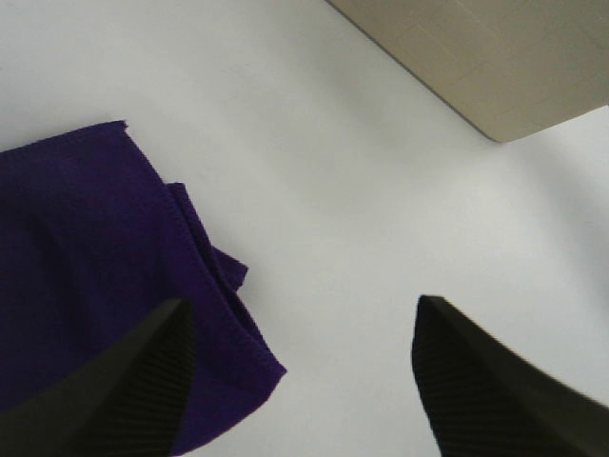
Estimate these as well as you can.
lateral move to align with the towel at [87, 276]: left 3.6 inches
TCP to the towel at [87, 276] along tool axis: 3.1 inches
